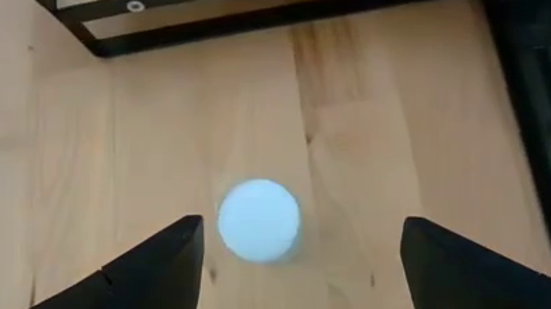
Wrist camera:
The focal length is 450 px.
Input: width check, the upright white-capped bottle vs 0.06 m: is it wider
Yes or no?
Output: no
